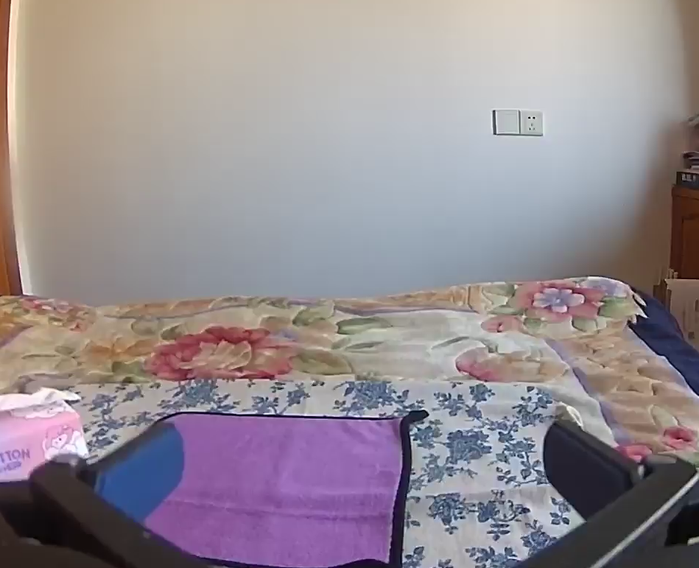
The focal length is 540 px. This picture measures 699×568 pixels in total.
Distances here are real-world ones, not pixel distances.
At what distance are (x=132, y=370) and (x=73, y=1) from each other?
1.73m

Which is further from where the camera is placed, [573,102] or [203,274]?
[203,274]

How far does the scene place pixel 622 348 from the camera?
2.646ft

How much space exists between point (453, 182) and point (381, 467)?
1.45 meters

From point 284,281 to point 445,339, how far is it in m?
1.10

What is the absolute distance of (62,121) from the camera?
1.86m

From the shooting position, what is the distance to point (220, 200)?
188.3cm

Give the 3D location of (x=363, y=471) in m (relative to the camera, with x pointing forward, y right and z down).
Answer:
(0.481, 0.012, 0.171)

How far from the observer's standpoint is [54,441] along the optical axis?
47.5 cm

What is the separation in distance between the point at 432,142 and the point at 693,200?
0.92m

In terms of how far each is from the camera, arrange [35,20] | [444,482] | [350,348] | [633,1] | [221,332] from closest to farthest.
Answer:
[444,482] < [350,348] < [221,332] < [633,1] < [35,20]

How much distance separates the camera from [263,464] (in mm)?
501

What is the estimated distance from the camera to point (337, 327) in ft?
3.31

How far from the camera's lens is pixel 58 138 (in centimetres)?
188.1

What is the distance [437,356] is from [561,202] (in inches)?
46.51

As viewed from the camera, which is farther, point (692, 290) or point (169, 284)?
point (169, 284)

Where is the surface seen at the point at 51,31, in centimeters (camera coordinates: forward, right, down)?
(178.6, -120.2, -101.8)

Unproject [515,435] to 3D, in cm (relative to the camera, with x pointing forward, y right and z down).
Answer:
(54.5, 17.5, 16.0)

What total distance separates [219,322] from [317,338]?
0.21 m

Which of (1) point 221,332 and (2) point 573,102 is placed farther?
(2) point 573,102

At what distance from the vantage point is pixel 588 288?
1.05 meters

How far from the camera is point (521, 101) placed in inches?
67.57

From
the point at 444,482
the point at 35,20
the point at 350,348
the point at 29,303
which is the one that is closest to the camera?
the point at 444,482
